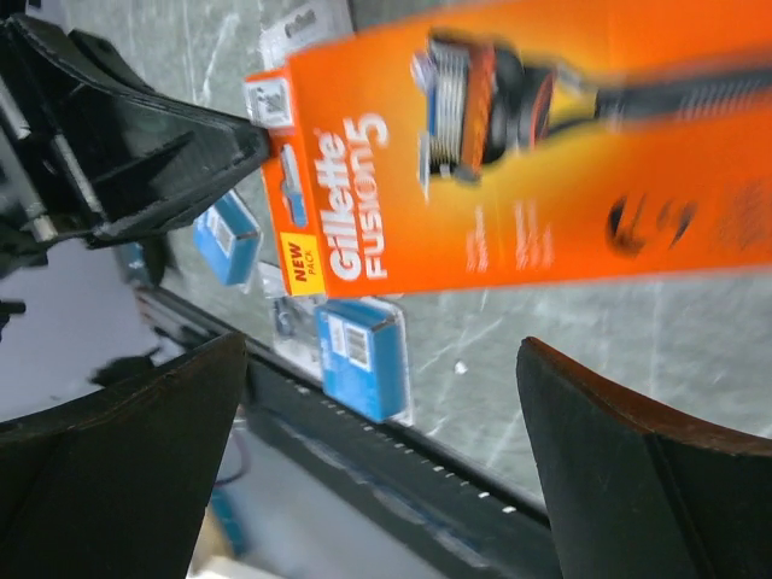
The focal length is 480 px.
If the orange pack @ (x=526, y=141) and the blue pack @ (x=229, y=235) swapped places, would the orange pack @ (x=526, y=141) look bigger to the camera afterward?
No.

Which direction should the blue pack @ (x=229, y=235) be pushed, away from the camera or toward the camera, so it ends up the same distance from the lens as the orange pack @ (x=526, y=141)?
Toward the camera.

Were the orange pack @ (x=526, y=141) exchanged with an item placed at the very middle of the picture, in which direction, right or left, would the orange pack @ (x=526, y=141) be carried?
Left.

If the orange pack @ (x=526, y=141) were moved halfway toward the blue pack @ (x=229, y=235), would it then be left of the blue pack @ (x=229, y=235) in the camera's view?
No.

